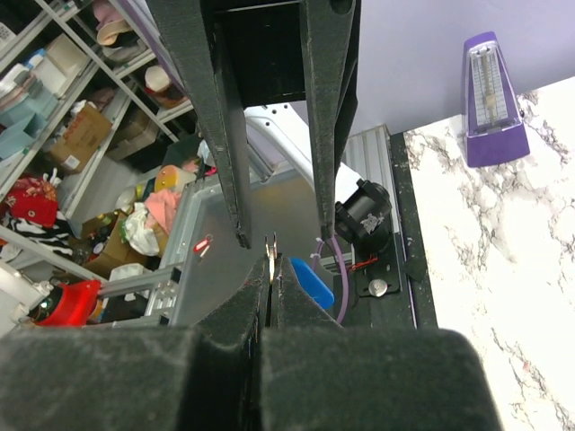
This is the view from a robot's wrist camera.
**Question:** nearer the camera? the spot at pixel (558, 123) or the spot at pixel (211, 171)
Answer in a sentence.
**Answer:** That's the spot at pixel (558, 123).

**Question:** Please estimate how far the spot at pixel (129, 91) lies from the spot at pixel (558, 123). Roughly is fine. Tell me briefly.
**Answer:** About 2.4 meters apart.

**Question:** is the spot at pixel (441, 63) more distant from the lens than the spot at pixel (178, 192)
**Answer:** No

**Question:** How far does the camera sit from the spot at pixel (98, 250)? Roughly is fine. Tell me briefly.
**Answer:** Approximately 2.0 meters.

**Question:** In terms of distance to the camera, which is greater: the spot at pixel (129, 91) or the spot at pixel (200, 382)? Answer in a sentence.
**Answer:** The spot at pixel (129, 91) is more distant.

**Question:** How far are the spot at pixel (200, 382) and the spot at pixel (178, 192) from each other? Roughly is fine. Tell me briefly.
**Answer:** Just about 2.2 meters.

**Question:** Between the spot at pixel (211, 171) and the spot at pixel (98, 250), how far is it? Roughly is fine. Tell me briefly.
**Answer:** Roughly 0.8 meters.

